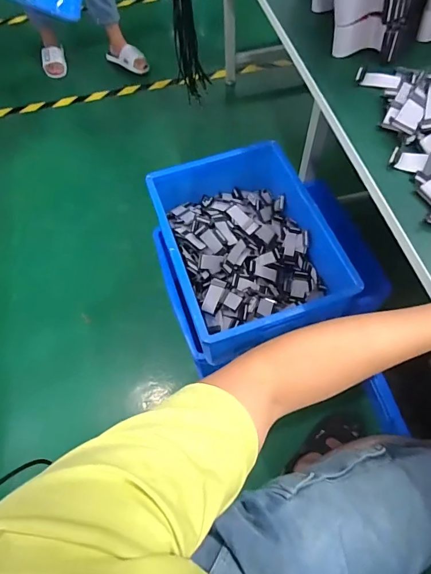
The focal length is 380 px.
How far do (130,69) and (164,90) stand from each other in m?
0.23

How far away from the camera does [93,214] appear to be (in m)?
1.50

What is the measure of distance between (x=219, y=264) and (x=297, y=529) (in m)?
0.59

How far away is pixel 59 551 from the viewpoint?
17.5 cm

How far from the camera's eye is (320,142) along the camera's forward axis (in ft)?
3.49

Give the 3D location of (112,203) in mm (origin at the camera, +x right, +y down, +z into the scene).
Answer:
(-404, -326, 1505)

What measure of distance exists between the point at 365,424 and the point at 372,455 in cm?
52.5

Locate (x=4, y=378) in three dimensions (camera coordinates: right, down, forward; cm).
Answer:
(-76.7, 33.3, 140.3)

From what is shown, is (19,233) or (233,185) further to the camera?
(19,233)

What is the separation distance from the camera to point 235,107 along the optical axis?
188.7 centimetres

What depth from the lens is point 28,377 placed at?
4.649 feet

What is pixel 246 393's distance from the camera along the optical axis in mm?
367

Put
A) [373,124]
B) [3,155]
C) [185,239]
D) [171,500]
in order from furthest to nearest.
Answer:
[3,155], [185,239], [373,124], [171,500]

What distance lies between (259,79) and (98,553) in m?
1.96

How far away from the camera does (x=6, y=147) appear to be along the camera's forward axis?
1796 mm

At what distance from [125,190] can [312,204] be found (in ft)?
2.80

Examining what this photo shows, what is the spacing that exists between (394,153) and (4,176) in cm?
167.1

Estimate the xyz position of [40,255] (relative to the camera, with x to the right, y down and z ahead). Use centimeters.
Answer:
(-67.3, -12.1, 148.6)

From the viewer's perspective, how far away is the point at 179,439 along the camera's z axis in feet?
0.92

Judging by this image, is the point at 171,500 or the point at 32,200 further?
the point at 32,200

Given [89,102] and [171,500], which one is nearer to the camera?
[171,500]

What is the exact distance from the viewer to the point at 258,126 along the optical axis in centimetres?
184.4

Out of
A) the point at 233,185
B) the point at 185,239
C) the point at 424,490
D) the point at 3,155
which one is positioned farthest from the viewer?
the point at 3,155
